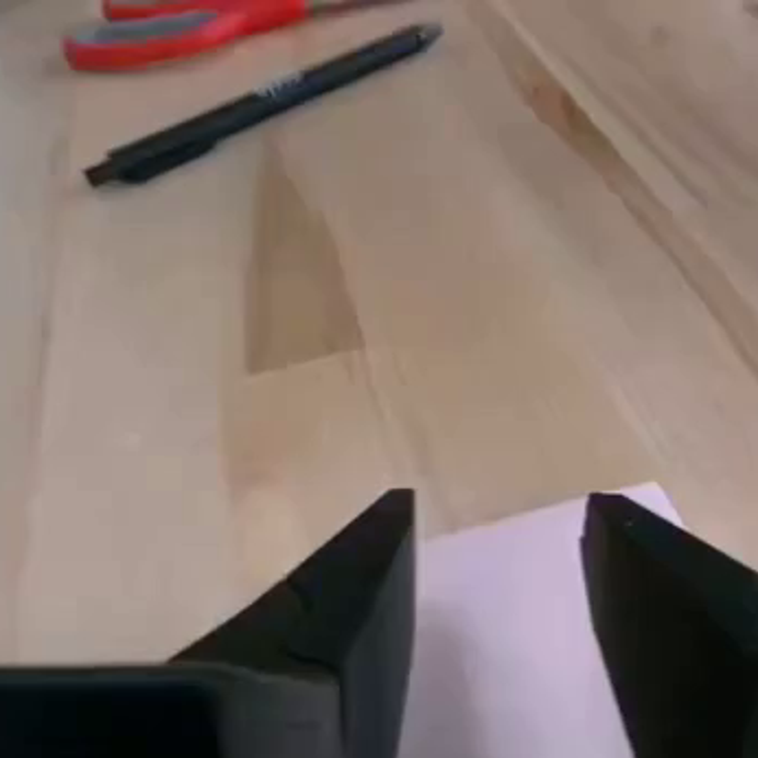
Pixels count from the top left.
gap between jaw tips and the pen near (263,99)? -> 206 millimeters
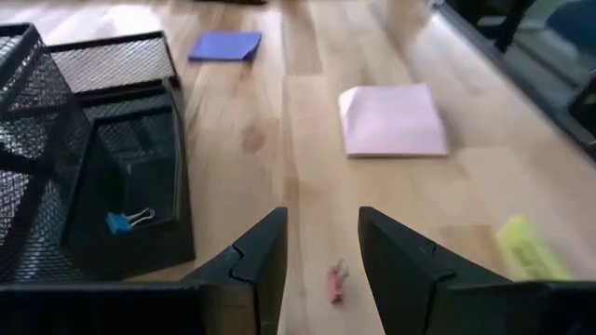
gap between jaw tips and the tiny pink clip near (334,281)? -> 67 millimeters
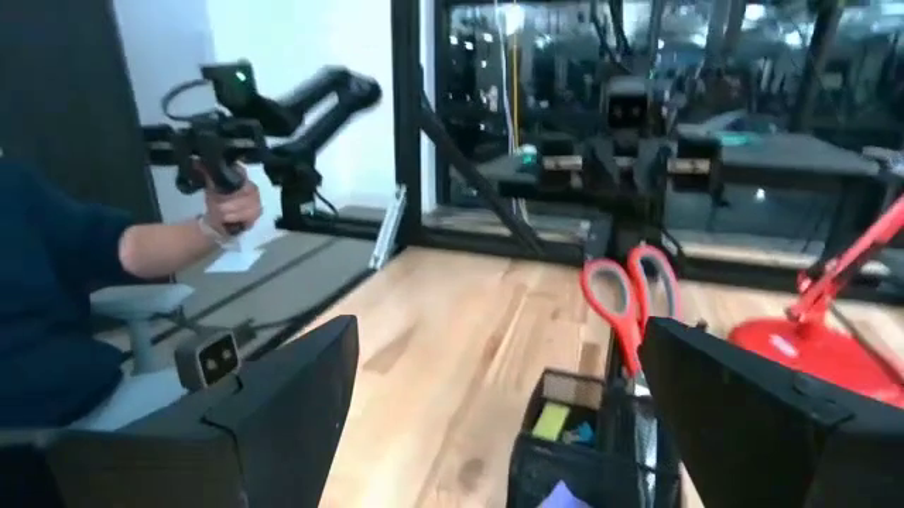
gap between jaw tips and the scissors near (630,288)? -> 277 millimeters
